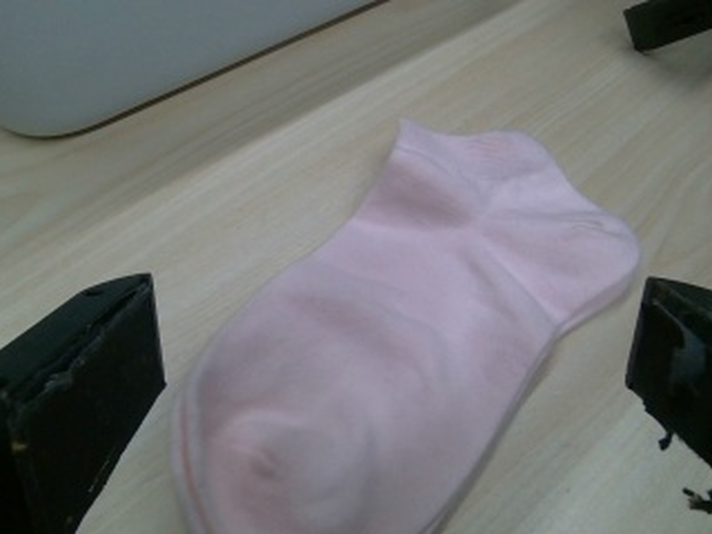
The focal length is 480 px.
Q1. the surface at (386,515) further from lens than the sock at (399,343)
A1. no

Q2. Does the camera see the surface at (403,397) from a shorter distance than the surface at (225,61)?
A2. yes

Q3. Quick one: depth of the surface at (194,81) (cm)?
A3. Depth: 21.6 cm.

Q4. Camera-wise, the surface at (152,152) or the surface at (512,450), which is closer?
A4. The surface at (512,450) is nearer the lens.

